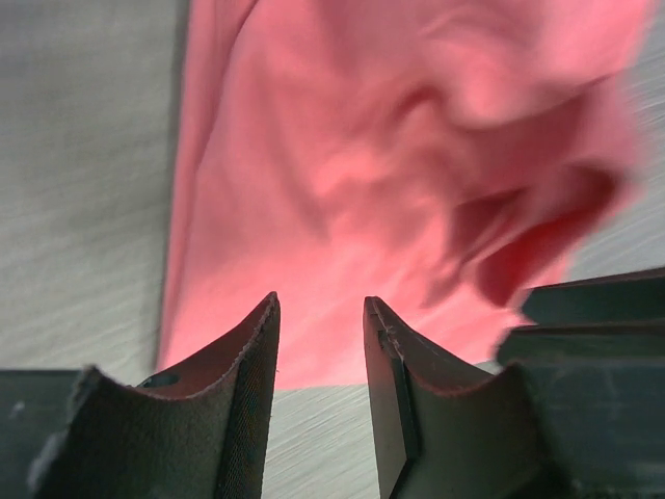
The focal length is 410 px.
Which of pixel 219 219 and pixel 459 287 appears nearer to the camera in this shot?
pixel 219 219

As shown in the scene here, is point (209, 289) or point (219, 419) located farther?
point (209, 289)

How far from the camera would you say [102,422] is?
0.04 m

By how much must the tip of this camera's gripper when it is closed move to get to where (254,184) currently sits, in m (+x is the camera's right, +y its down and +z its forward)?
(-0.028, -0.045, 0.012)

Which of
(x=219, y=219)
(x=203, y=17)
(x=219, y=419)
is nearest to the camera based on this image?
(x=219, y=419)

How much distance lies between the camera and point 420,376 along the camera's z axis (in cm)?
7.4

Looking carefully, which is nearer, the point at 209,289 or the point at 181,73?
the point at 181,73

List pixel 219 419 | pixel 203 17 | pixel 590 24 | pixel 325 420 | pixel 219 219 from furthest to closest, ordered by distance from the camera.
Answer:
pixel 325 420
pixel 590 24
pixel 219 219
pixel 203 17
pixel 219 419

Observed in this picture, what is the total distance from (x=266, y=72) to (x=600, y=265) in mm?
336

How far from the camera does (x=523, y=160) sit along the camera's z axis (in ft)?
0.75

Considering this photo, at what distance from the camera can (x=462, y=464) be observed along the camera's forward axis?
5.4cm

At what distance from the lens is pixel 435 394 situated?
0.183ft

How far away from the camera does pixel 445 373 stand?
0.08m

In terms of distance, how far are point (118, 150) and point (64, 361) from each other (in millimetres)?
97

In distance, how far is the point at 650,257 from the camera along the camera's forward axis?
39.3cm

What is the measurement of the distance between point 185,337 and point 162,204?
0.06 meters

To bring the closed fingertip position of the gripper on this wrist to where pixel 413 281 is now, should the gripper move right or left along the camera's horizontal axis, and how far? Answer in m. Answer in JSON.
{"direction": "right", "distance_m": 0.046}

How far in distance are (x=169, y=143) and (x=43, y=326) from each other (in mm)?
92

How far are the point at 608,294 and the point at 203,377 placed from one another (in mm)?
140

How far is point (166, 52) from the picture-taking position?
14.4cm

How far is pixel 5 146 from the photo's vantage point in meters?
0.14

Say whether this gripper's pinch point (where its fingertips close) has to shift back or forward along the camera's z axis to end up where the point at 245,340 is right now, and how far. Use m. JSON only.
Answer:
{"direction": "back", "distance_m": 0.049}

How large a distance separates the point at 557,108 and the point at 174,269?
0.726ft

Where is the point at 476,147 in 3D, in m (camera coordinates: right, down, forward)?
(0.075, -0.055, 0.212)

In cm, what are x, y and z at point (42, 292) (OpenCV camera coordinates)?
(-11.6, 1.6, 16.1)

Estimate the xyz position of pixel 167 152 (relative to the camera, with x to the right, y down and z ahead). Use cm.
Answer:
(-6.5, -3.9, 15.9)

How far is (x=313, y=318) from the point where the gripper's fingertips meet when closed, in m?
0.05
